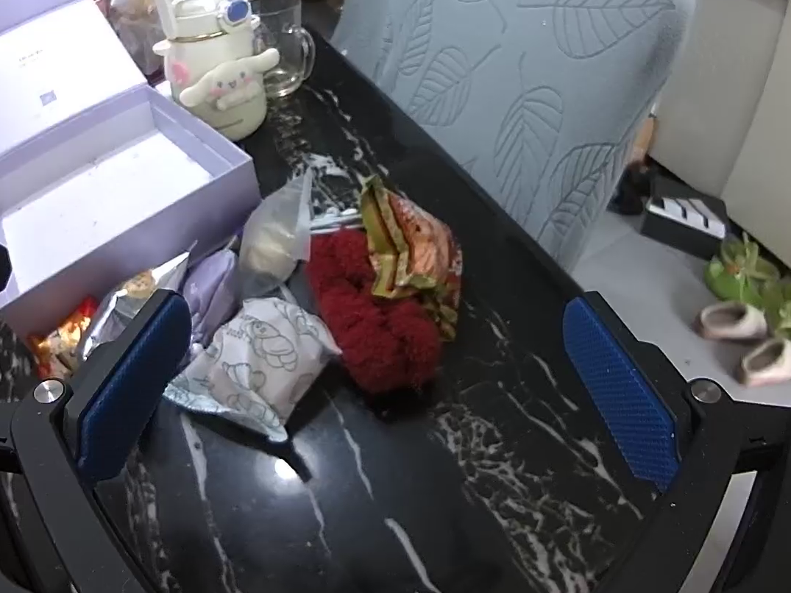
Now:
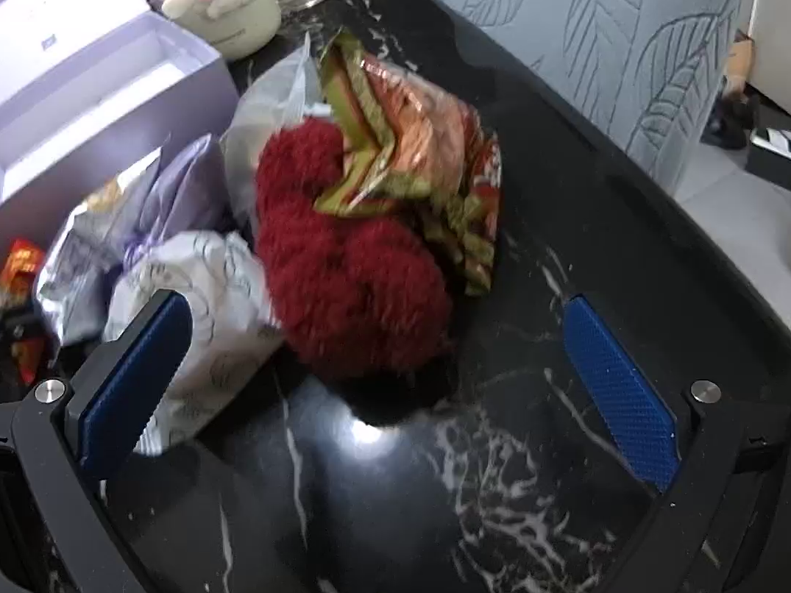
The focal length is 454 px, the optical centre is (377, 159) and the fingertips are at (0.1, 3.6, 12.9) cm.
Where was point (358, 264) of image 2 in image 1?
[397, 326]
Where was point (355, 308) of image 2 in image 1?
[397, 351]
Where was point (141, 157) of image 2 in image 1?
[172, 256]
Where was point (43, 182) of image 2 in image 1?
[83, 267]
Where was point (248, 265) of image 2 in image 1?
[313, 319]
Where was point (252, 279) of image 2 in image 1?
[318, 328]
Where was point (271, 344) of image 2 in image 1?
[321, 366]
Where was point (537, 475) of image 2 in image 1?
[502, 440]
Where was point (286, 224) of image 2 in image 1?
[345, 302]
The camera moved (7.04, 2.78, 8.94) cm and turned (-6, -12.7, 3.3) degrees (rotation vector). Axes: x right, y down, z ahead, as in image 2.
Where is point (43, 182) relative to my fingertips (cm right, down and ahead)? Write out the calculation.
In image 1: (83, 267)
Lens distortion: too large to triangulate
Estimated depth ≈ 20.3 cm
Right of the camera ≈ -18.6 cm
Down from the camera ≈ 1.3 cm
Offset = (right, down, depth) - fingertips = (-18.6, 1.3, 20.3) - (0.1, 3.6, 12.9) = (-18.7, -2.3, 7.4) cm
Between the fingers? no
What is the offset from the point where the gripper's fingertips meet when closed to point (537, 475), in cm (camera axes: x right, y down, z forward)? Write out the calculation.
In image 1: (502, 440)
Lens distortion: noticeable, but triangulation still works here
Corrected for the turn = (502, 440) rotated by (6, 12.7, -3.3) degrees = (624, 390)
Disparity in x = 624 - 537 = 87 px
Pixels from centre = 624 - 377 = 247 px
Depth = (focal length × move right - pixels from centre × move ahead) / disparity = (454 × 7.04 - 247 × 8.94) / 87 = (3196.16 - 2208.18) / 87 = 987.98 / 87 = 11.4 cm
Right of the camera ≈ 5.2 cm
Down from the camera ≈ 10.2 cm
Offset = (right, down, depth) - fingertips = (5.2, 10.2, 11.4) - (0.1, 3.6, 12.9) = (5.1, 6.6, -1.5) cm
Between the fingers? no
